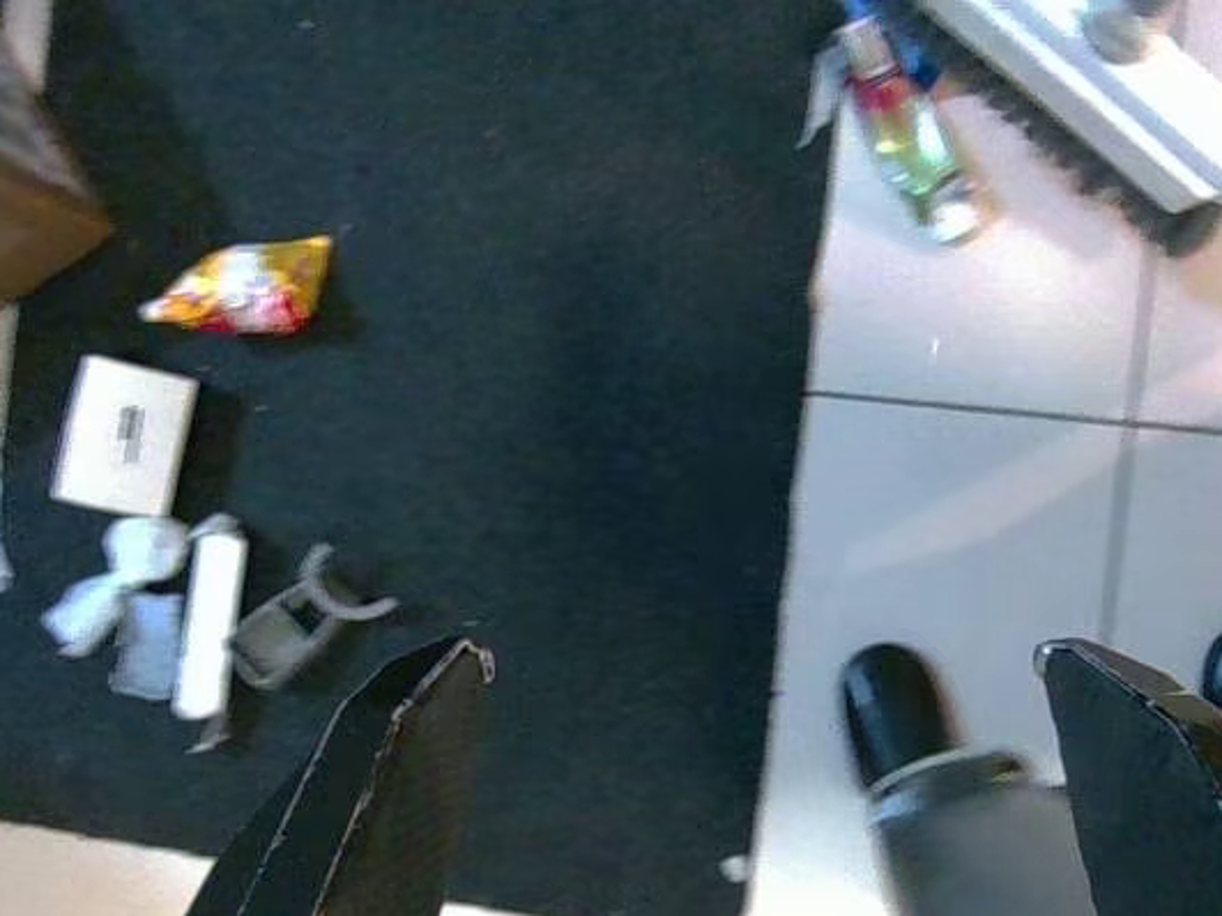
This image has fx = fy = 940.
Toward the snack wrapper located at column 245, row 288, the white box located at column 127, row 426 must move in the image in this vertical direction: up.
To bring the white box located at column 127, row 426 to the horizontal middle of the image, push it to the right.
